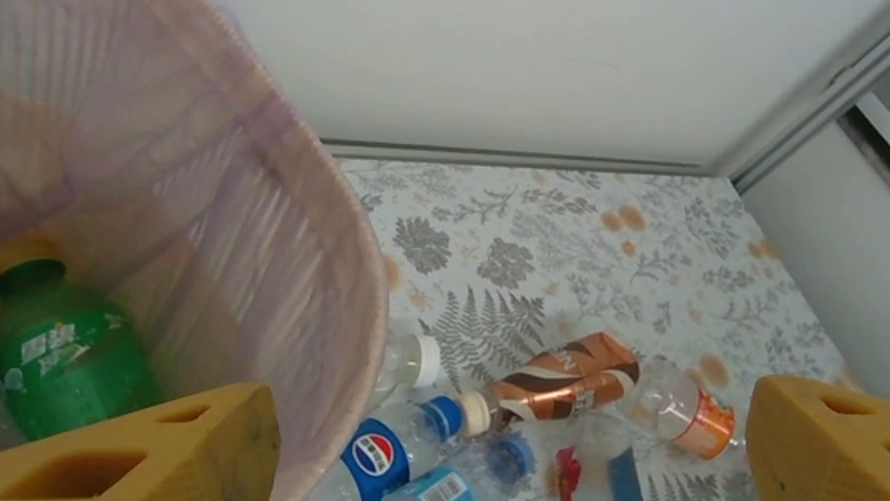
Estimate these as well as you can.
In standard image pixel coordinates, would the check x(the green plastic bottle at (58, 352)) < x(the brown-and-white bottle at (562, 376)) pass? yes
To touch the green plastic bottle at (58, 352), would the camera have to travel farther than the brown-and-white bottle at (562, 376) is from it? no
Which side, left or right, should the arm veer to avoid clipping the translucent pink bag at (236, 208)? right
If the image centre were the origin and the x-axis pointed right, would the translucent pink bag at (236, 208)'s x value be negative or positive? negative
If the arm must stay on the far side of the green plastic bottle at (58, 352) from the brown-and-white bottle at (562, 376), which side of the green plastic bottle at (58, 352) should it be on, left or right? left
